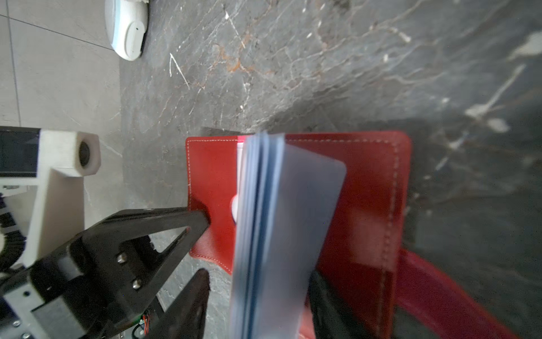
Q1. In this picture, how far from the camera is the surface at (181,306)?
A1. about 6.9 cm

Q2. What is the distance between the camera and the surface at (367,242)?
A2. about 7.7 cm

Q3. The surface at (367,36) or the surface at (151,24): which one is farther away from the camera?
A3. the surface at (151,24)

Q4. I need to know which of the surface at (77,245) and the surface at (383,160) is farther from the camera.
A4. the surface at (77,245)

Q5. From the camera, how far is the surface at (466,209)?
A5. about 6.1 cm

